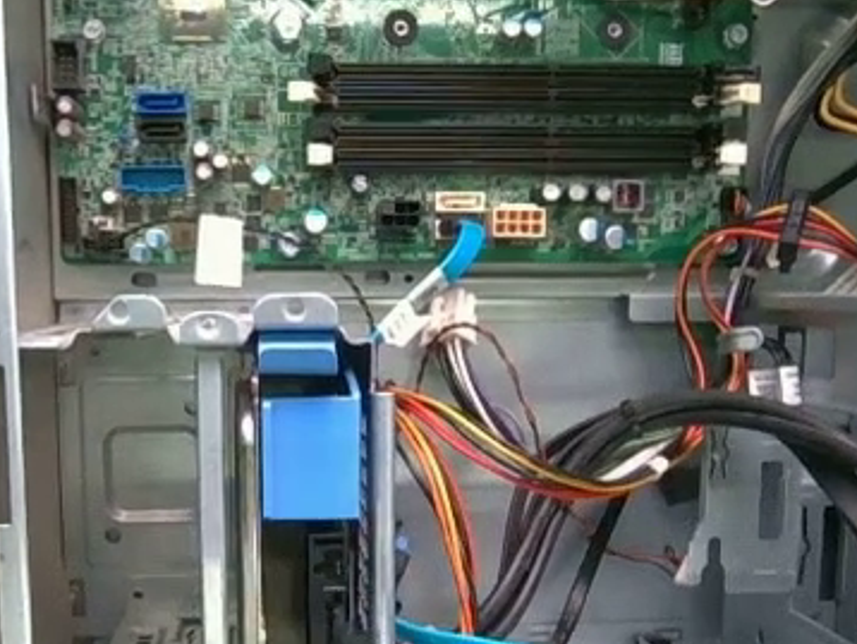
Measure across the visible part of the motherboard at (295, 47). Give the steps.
Real size ≈ 24.9 cm
Endpoints: (51, 47), (750, 47)
Size in the image = 750 − 51 = 699 px
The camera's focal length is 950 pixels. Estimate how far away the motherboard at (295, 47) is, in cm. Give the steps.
Depth = focal length × real size ÷ size in the image = 950 × 24.9 ÷ 699 = 33.8 cm
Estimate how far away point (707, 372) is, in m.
0.352
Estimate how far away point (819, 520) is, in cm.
36.7
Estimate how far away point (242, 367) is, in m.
0.215
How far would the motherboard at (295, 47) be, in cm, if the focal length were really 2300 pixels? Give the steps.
Depth = focal length × real size ÷ size in the image = 2300 × 24.9 ÷ 699 = 81.9 cm
